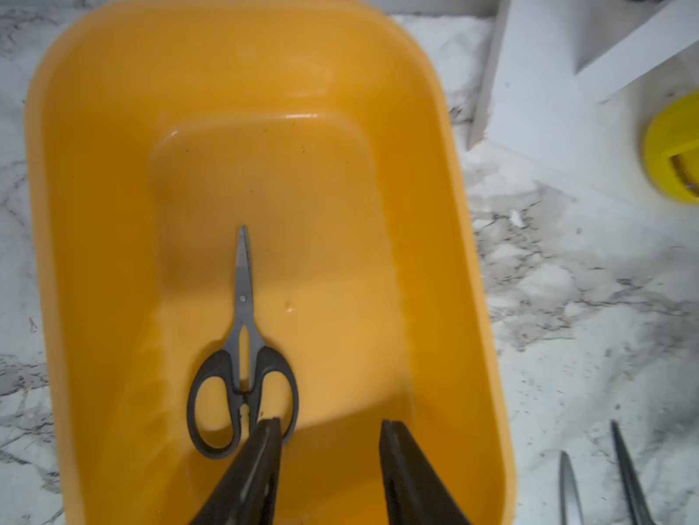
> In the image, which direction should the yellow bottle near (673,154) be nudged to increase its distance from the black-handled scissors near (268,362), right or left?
right
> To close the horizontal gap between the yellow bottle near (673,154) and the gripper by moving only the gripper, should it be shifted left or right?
right
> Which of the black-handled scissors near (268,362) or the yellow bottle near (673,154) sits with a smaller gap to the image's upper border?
the yellow bottle
